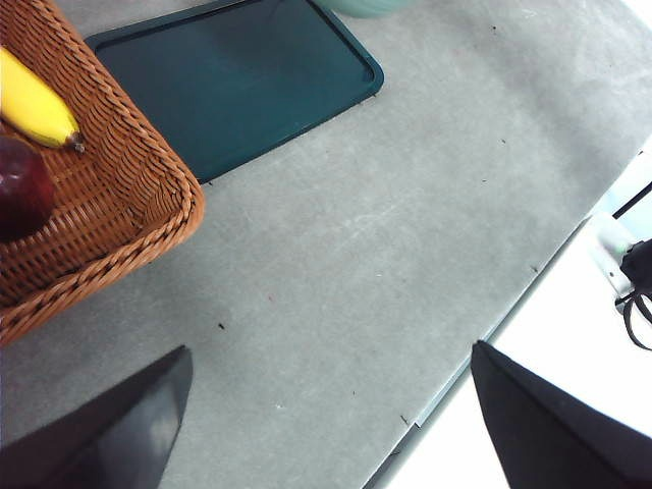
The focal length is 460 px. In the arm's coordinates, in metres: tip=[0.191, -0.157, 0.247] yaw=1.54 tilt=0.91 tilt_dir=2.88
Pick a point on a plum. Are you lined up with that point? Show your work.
Plum: pixel (20, 188)
Going straight down, the gripper lands at: (239, 450)
Offset right in the image ≈ -0.148 m
Offset up in the image ≈ 0.129 m
Image right, in the arm's axes = (cos(yaw), sin(yaw)) = (cos(1.54), sin(1.54)) = (0.031, 1.000)
Image up, in the arm's axes = (-sin(yaw), cos(yaw)) = (-1.000, 0.031)
Move = offset right · image right + offset up · image up = -0.148 · (0.031, 1.000) + 0.129 · (-1.000, 0.031) = (-0.134, -0.144) m
New position = tip + move = (0.191, -0.157) + (-0.134, -0.144) = (0.057, -0.301) m
Distance to move = √((-0.134)² + (-0.144)²) = 0.197 m
Lined up (within 0.02 m)? 0.197 ≥ 0.02, so no
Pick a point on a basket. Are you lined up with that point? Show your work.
Basket: pixel (102, 223)
Going straight down, the gripper lands at: (239, 450)
Offset right in the image ≈ -0.115 m
Offset up in the image ≈ 0.145 m
Image right, in the arm's axes = (cos(yaw), sin(yaw)) = (cos(1.54), sin(1.54)) = (0.031, 1.000)
Image up, in the arm's axes = (-sin(yaw), cos(yaw)) = (-1.000, 0.031)
Move = offset right · image right + offset up · image up = -0.115 · (0.031, 1.000) + 0.145 · (-1.000, 0.031) = (-0.149, -0.111) m
New position = tip + move = (0.191, -0.157) + (-0.149, -0.111) = (0.042, -0.268) m
Distance to move = √((-0.149)² + (-0.111)²) = 0.186 m
Lined up (within 0.02 m)? 0.186 ≥ 0.02, so no
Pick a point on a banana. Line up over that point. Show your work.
Banana: pixel (36, 101)
Going straight down, the gripper lands at: (239, 450)
Offset right in the image ≈ -0.163 m
Offset up in the image ≈ 0.203 m
Image right, in the arm's axes = (cos(yaw), sin(yaw)) = (cos(1.54), sin(1.54)) = (0.031, 1.000)
Image up, in the arm's axes = (-sin(yaw), cos(yaw)) = (-1.000, 0.031)
Move = offset right · image right + offset up · image up = -0.163 · (0.031, 1.000) + 0.203 · (-1.000, 0.031) = (-0.208, -0.157) m
New position = tip + move = (0.191, -0.157) + (-0.208, -0.157) = (-0.017, -0.314) m
Distance to move = √((-0.208)² + (-0.157)²) = 0.261 m
Lined up before moving (within 0.02 m)? 0.261 ≥ 0.02, so no
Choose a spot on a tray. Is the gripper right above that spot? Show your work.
Tray: pixel (235, 82)
Going straight down, the gripper lands at: (239, 450)
Offset right in the image ≈ -0.037 m
Offset up in the image ≈ 0.316 m
Image right, in the arm's axes = (cos(yaw), sin(yaw)) = (cos(1.54), sin(1.54)) = (0.031, 1.000)
Image up, in the arm's axes = (-sin(yaw), cos(yaw)) = (-1.000, 0.031)
Move = offset right · image right + offset up · image up = -0.037 · (0.031, 1.000) + 0.316 · (-1.000, 0.031) = (-0.317, -0.027) m
New position = tip + move = (0.191, -0.157) + (-0.317, -0.027) = (-0.126, -0.184) m
Distance to move = √((-0.317)² + (-0.027)²) = 0.318 m
Lined up (within 0.02 m)? 0.318 ≥ 0.02, so no
